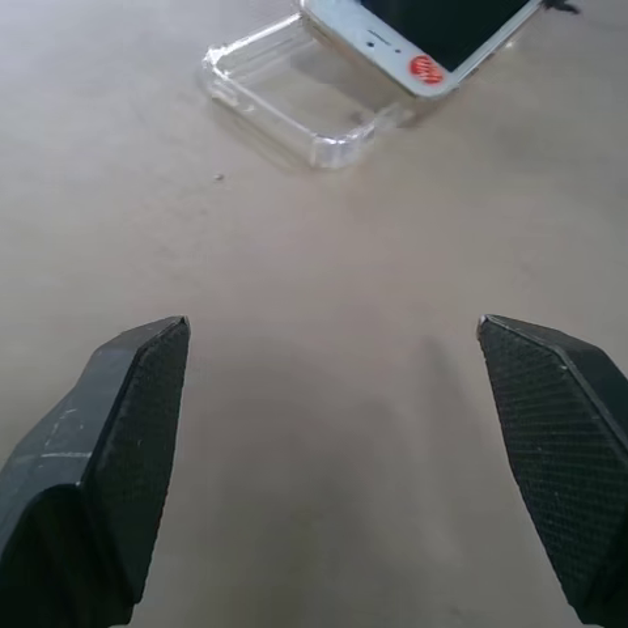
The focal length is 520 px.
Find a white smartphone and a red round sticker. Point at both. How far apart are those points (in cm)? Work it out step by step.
White smartphone: pixel (428, 45), depth ~ 16.4 cm
Red round sticker: pixel (425, 71), depth ~ 15.9 cm
Offset in the image plane ~ 1.1 cm
Depth offset = 16.4 - 15.9 = 0.5 cm
Total distance = sqrt(offset in the image plane**2 + depth offset**2) = sqrt(1.1**2 + 0.5**2) = 1.2 cm
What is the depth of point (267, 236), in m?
0.13
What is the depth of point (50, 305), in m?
0.11
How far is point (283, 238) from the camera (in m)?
0.13
